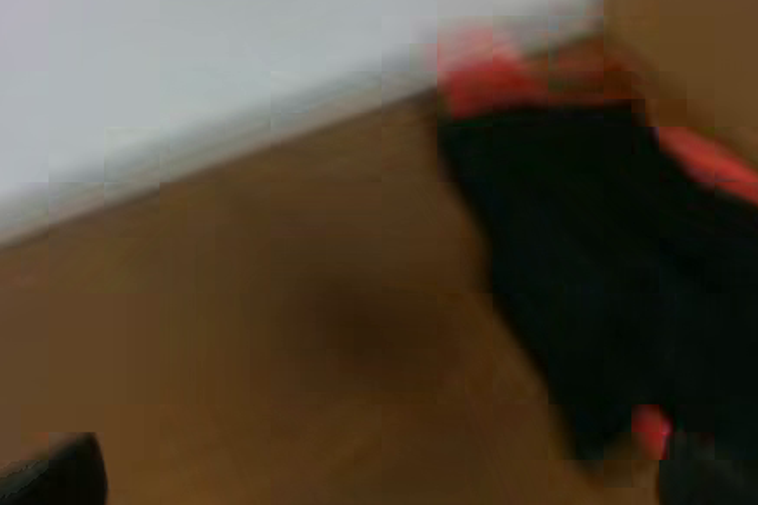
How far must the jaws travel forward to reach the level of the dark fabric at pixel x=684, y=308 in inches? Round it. About 12 inches.
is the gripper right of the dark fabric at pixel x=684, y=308 No.
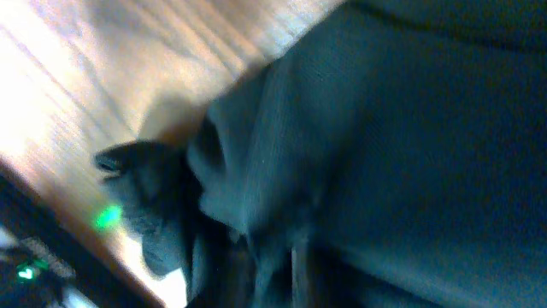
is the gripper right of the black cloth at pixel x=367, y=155 No.
